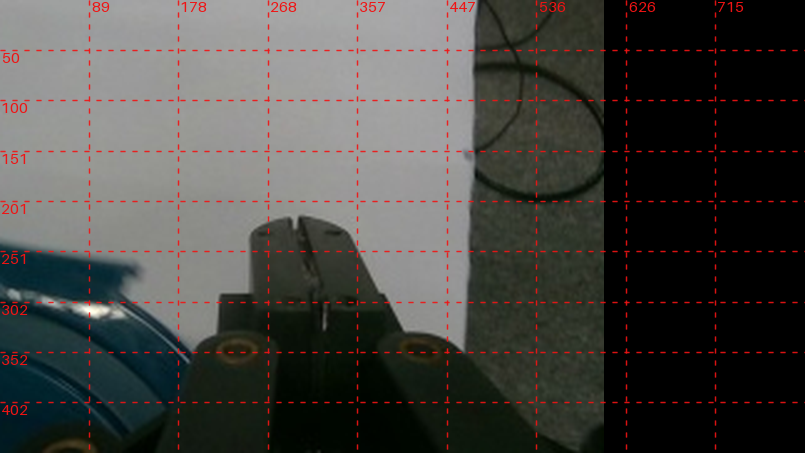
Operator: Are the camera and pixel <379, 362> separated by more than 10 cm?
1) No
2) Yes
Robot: 1
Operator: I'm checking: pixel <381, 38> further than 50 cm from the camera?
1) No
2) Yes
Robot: 1
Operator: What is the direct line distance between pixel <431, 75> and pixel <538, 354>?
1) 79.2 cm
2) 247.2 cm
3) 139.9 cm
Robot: 1
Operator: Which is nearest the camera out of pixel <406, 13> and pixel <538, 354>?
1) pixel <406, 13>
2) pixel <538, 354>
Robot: 1
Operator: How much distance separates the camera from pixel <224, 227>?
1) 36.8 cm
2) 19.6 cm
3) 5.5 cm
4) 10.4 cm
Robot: 2
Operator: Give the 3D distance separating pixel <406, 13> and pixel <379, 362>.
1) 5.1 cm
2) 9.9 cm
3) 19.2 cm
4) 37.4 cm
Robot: 3
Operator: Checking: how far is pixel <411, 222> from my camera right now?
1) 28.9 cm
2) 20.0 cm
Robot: 2
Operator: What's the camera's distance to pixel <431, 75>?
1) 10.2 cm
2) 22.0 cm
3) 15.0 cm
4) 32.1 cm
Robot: 2
